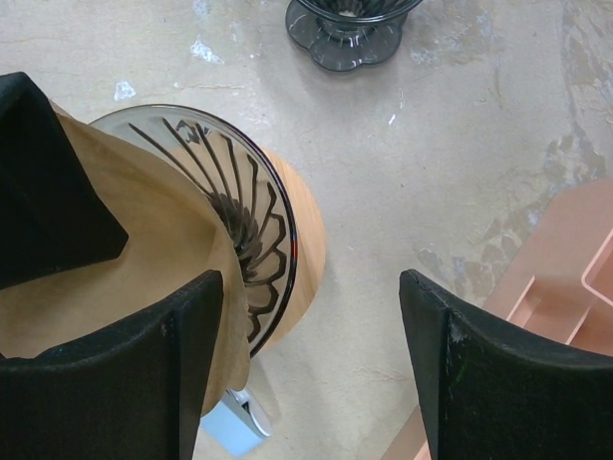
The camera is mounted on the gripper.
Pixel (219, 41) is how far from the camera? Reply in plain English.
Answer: 32 centimeters, roughly.
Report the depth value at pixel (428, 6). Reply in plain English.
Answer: 32 centimeters from the camera.
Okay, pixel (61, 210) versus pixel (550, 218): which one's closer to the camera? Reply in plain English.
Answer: It looks like pixel (61, 210) is nearer.
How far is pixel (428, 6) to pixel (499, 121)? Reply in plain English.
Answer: 11 centimeters or so.
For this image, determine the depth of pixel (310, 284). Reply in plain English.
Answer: Roughly 21 centimeters from the viewpoint.
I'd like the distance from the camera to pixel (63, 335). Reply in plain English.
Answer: It's about 15 centimeters away.
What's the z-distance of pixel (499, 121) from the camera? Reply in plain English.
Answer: 31 centimeters or so.
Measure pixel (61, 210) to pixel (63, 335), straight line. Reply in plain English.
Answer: Around 5 centimeters.
